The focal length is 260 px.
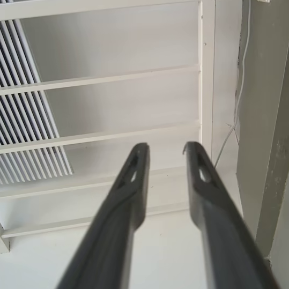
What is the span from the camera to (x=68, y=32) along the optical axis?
91.4cm

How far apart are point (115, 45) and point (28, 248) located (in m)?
0.877

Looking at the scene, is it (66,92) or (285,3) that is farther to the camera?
(66,92)

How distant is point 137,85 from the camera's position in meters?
1.032

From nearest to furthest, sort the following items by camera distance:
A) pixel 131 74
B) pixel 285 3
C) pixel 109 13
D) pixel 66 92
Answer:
1. pixel 285 3
2. pixel 131 74
3. pixel 109 13
4. pixel 66 92

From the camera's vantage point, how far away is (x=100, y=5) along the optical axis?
0.655 meters

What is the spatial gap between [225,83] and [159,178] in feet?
1.585

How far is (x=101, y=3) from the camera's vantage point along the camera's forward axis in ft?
2.145

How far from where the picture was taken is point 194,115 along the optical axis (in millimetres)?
1116

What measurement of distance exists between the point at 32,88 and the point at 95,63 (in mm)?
295

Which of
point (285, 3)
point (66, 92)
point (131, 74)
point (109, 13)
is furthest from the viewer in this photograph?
point (66, 92)

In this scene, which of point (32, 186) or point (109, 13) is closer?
point (109, 13)

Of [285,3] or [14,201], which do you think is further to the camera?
[14,201]

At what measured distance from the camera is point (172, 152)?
1159 millimetres

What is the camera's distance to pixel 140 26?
3.001ft

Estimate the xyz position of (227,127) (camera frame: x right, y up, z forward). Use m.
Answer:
(0.363, 0.074, 1.121)

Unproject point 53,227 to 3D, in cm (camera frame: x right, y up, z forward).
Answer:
(-35.7, -32.8, 107.0)

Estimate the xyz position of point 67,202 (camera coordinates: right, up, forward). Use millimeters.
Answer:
(-319, -243, 1123)

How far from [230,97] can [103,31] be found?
56.3 cm

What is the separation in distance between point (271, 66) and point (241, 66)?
23.1cm

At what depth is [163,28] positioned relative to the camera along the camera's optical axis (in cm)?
92.2

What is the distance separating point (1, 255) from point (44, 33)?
35.06 inches

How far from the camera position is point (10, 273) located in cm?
108.7
